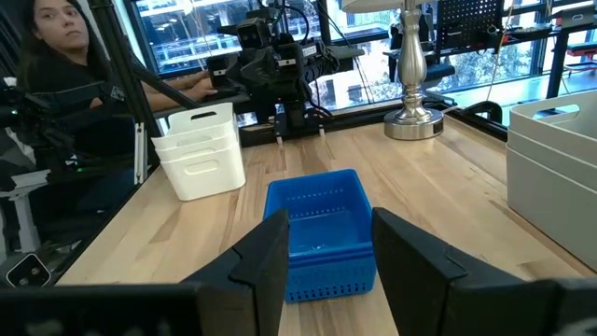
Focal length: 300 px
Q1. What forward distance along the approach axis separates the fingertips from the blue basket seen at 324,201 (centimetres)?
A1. 27.1 cm.

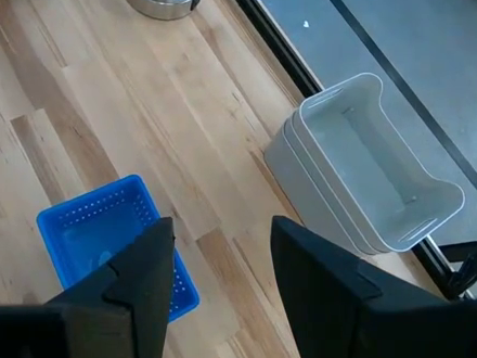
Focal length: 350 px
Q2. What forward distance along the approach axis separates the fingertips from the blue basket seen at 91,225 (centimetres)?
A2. 27.7 cm.

